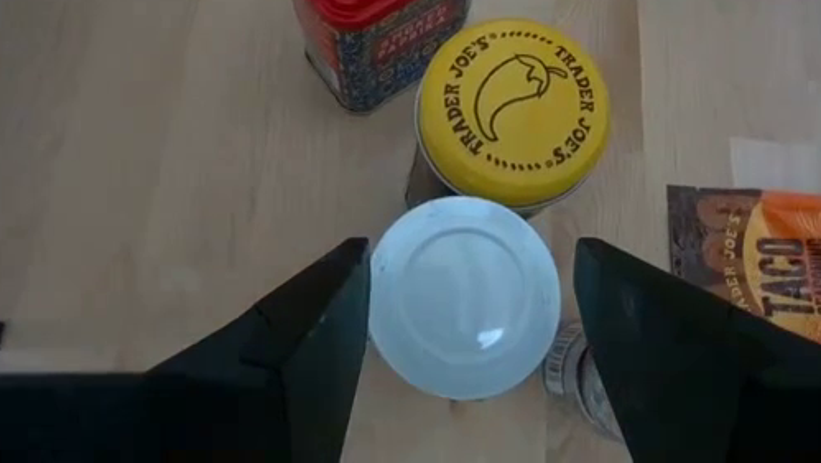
Which gripper side, right or left, should face away from the orange-brown packet at (818, 274) for a sideways push, as the camera sees it?
Answer:
Left
If something were placed exactly halfway between the orange-brown packet at (818, 274) and the yellow-lidded jar at (512, 114), would it appear to the right of the orange-brown packet at (818, 274)?
Answer:
No
If a depth cutoff kept only the closer of the white-lidded jar at (464, 297) and the orange-brown packet at (818, 274), would the white-lidded jar at (464, 297) be cut out?
Answer:
No
